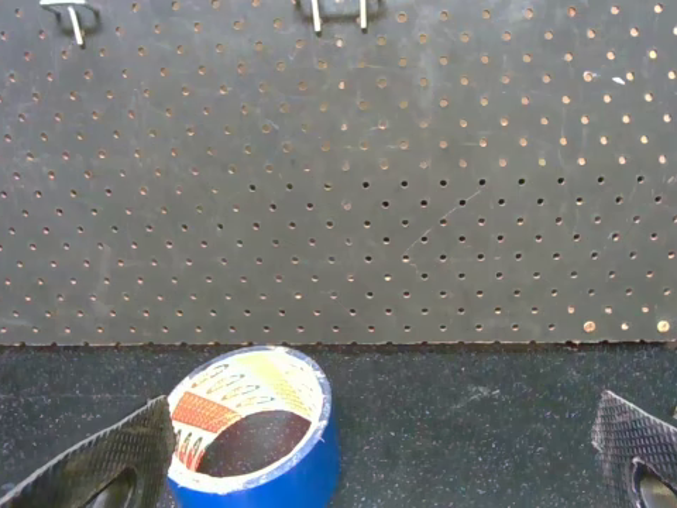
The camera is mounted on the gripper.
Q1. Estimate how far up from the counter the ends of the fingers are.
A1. Approximately 0.152 m.

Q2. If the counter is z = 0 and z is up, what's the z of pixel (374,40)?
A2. Approximately 0.198 m.

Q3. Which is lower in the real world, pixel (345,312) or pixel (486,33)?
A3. Pixel (345,312).

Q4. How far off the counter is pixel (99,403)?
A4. Approximately 0.000 m.

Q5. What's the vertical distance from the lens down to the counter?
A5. Approximately 0.230 m.

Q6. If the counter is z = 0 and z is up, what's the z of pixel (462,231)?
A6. Approximately 0.083 m.

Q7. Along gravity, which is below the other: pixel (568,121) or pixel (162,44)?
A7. Pixel (568,121).

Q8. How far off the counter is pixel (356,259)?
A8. Approximately 0.065 m.

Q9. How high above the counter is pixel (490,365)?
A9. Approximately 0.000 m.

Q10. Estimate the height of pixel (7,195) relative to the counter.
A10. Approximately 0.113 m.

